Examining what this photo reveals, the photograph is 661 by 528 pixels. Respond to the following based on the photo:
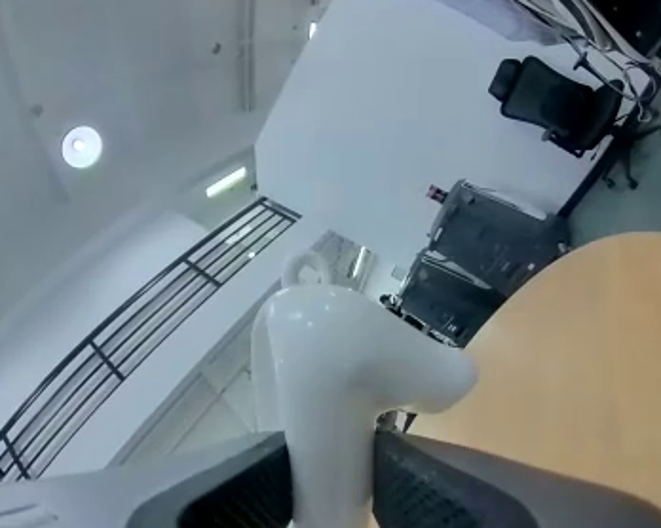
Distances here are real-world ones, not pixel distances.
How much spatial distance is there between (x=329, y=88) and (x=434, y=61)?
0.890 meters

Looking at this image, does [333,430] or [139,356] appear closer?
[333,430]

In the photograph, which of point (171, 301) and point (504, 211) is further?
point (171, 301)

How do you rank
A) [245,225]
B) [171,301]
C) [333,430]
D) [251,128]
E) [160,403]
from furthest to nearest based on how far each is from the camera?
[251,128], [245,225], [171,301], [160,403], [333,430]

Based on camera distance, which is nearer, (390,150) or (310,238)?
(390,150)

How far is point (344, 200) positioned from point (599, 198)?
214.3 centimetres

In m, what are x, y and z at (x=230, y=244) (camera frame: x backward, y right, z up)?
(-3.158, -1.121, 0.235)

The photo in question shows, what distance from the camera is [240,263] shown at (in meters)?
3.032

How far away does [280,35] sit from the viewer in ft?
13.479

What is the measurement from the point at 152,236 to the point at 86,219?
0.813 meters

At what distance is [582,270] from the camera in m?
0.345

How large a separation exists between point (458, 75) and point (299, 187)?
1.878 m

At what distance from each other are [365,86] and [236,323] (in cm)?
231.0

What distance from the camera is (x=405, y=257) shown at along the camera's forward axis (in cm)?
283.4

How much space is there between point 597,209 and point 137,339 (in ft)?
12.467

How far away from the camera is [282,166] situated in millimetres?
3030

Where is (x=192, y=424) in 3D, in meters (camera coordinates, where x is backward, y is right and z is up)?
(-2.886, -1.651, -1.853)

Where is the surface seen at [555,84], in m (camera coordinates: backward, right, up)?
(-1.315, 1.316, 1.116)

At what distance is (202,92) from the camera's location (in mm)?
3585

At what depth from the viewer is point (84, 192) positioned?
263.1cm

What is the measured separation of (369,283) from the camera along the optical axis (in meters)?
5.084

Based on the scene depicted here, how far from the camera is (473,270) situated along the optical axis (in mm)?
1946

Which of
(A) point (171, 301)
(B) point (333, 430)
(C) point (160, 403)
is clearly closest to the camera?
(B) point (333, 430)
